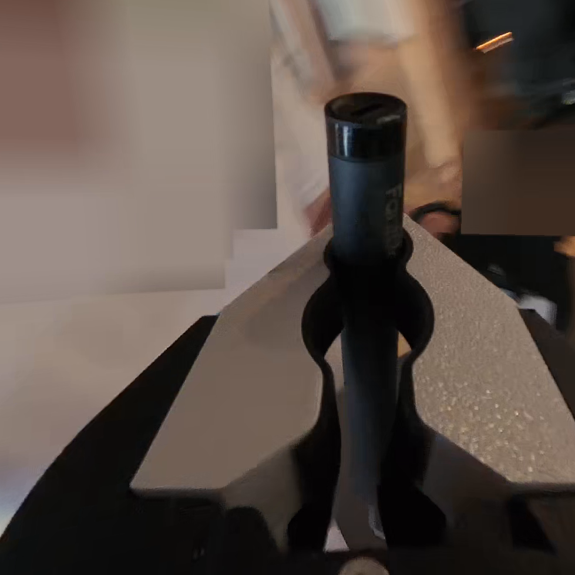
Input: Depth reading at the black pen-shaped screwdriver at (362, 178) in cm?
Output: 9.5 centimetres, roughly.
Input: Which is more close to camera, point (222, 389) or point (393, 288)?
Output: Pretty sure it's point (222, 389).
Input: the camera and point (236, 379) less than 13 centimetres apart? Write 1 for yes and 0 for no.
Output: 1
